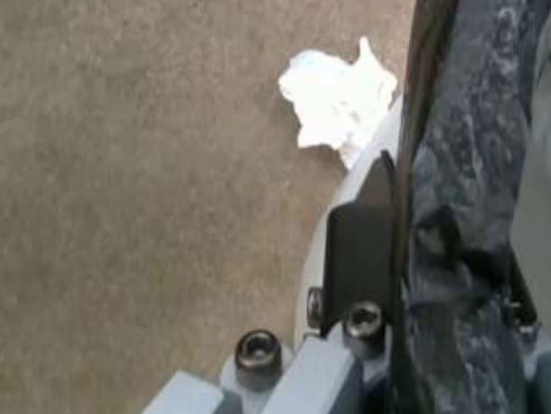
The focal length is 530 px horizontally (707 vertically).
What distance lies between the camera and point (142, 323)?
406 millimetres

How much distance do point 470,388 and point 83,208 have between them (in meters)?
0.393

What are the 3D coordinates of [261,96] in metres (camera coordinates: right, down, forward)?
(-0.010, -0.071, 0.463)

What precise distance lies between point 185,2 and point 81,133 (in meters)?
0.123

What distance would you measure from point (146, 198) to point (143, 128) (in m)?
0.046

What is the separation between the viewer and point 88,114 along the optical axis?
1.471 ft

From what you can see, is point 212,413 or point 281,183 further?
point 281,183

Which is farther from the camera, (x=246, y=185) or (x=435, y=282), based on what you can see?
(x=246, y=185)

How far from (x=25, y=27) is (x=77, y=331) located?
0.647 ft

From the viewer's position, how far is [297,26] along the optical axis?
48.5 cm

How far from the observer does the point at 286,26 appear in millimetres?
484

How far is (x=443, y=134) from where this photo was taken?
82 mm

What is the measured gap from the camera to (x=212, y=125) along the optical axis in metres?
0.453

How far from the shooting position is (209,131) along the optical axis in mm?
451

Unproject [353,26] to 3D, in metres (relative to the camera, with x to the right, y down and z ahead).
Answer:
(0.073, -0.126, 0.489)

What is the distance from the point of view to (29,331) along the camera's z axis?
1.314ft

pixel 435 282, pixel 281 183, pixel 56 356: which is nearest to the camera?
pixel 435 282

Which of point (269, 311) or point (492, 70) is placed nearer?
point (492, 70)

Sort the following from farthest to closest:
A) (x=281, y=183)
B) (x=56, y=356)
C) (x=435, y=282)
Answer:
(x=281, y=183) > (x=56, y=356) > (x=435, y=282)

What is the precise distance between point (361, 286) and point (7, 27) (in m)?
0.445

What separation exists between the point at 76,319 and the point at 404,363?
0.364m

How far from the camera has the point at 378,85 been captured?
18.21 inches

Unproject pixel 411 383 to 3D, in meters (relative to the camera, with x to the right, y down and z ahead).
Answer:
(0.020, 0.020, 0.077)
